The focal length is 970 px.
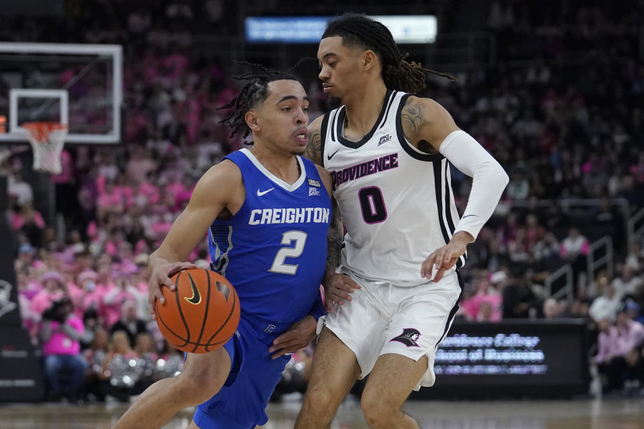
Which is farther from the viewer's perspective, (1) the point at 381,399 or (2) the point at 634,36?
(2) the point at 634,36

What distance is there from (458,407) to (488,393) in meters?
0.94

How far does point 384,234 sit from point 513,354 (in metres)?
7.68

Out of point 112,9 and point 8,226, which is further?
point 112,9

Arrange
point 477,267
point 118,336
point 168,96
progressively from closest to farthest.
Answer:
point 118,336 < point 477,267 < point 168,96

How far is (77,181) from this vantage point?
16.3 meters

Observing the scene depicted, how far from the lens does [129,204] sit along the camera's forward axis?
49.8 feet

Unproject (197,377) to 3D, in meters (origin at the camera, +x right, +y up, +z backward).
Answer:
(-0.60, -0.79, -4.64)

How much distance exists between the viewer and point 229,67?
21375mm

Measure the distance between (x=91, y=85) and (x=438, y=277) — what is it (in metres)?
8.87

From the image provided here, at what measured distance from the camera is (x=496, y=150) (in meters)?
19.1

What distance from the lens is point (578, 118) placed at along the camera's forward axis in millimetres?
20094

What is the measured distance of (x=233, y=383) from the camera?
497cm

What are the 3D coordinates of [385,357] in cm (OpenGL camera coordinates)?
(31, -70, -471)

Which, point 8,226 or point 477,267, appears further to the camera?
point 477,267

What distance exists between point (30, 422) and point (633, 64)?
16092 mm

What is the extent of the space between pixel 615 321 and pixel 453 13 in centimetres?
1123

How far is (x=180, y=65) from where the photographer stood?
64.6 ft

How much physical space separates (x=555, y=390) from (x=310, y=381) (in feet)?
27.2

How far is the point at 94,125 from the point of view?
12.6 m

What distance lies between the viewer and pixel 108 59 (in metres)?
12.6

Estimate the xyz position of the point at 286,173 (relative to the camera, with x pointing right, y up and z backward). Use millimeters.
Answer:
(-183, 215, -5031)

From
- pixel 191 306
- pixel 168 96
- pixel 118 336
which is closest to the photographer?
pixel 191 306
